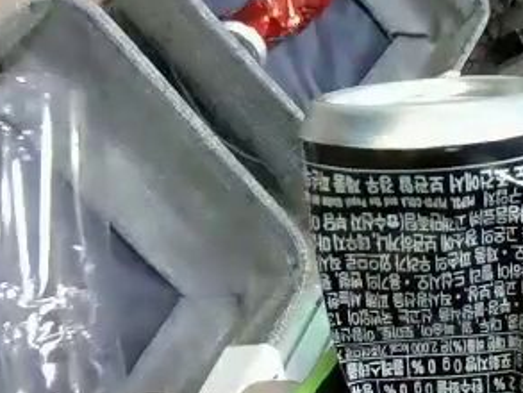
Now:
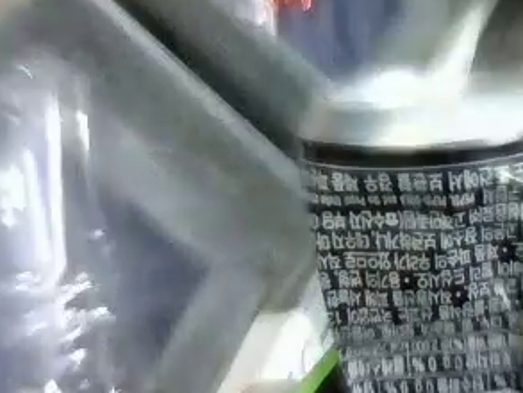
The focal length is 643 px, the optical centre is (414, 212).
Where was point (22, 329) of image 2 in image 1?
[0, 336]
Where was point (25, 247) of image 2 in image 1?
[9, 256]
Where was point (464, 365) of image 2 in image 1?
moved
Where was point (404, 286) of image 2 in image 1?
moved
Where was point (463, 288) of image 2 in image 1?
moved
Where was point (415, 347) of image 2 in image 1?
moved
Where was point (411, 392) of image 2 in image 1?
moved
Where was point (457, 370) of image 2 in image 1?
moved
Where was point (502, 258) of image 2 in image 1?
moved
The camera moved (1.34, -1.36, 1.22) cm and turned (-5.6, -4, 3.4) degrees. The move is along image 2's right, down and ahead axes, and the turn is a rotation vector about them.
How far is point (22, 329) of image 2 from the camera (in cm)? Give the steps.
Same point in image 1: (0, 336)
Lens distortion: too large to triangulate
Depth ≈ 31.5 cm
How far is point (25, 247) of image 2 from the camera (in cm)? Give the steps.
Same point in image 1: (9, 256)
Lens distortion: too large to triangulate
Depth ≈ 33.0 cm
